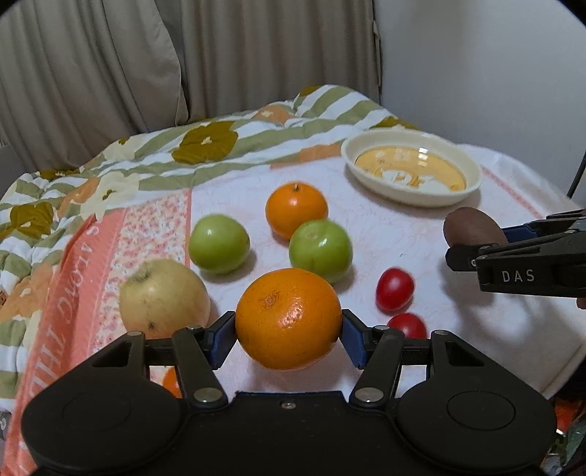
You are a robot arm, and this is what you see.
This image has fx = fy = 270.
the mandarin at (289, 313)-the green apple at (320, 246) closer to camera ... The mandarin.
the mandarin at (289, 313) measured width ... 5 centimeters.
